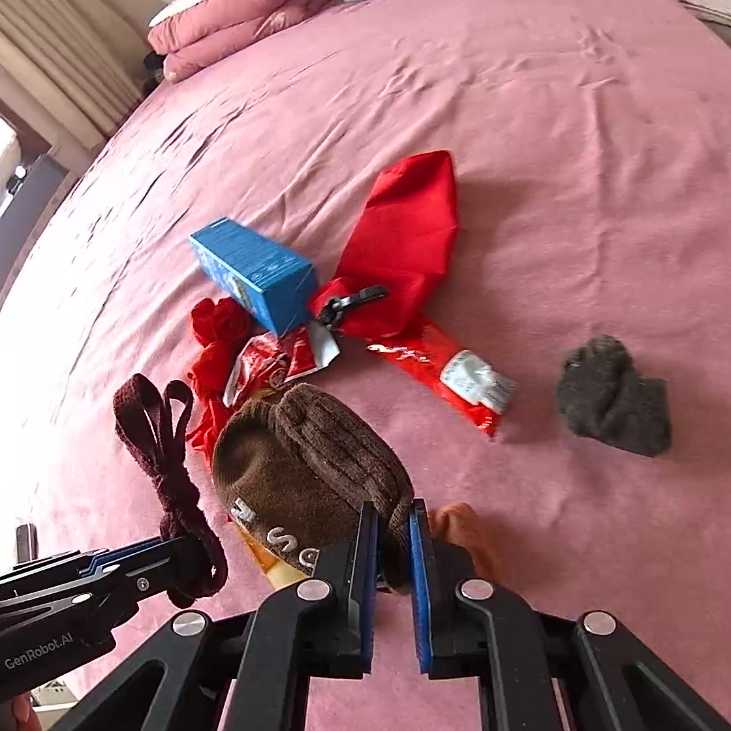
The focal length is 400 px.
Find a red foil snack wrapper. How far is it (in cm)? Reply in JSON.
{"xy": [458, 376], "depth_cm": 23.9}
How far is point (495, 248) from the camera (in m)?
0.286
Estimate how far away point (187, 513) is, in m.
0.151
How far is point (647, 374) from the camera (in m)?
0.221
